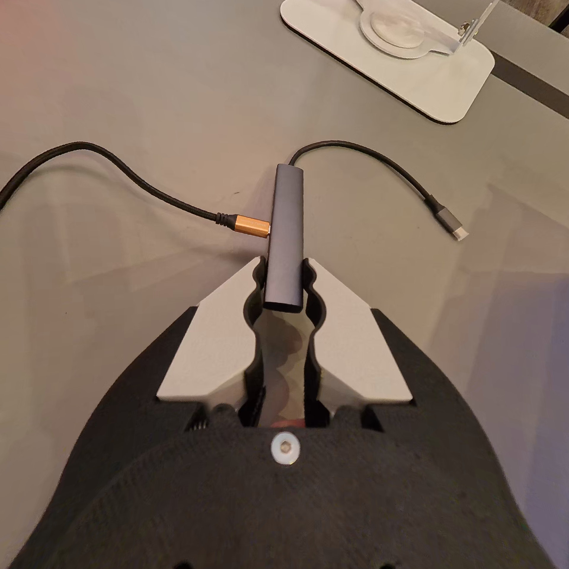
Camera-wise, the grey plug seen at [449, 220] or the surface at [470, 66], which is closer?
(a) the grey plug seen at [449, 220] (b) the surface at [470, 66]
a
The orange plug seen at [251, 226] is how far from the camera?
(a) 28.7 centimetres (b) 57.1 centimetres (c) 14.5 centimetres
c
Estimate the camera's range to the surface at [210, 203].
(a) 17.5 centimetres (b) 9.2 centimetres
a
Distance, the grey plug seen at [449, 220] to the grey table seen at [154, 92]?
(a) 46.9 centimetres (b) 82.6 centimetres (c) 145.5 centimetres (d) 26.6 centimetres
d
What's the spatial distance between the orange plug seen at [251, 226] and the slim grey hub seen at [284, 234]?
2.1 centimetres.
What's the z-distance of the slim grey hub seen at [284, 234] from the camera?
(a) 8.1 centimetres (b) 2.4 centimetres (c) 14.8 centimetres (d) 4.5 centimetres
c
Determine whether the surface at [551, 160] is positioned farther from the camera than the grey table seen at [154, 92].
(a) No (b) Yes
b
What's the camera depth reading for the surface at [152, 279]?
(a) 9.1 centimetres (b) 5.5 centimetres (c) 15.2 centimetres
c
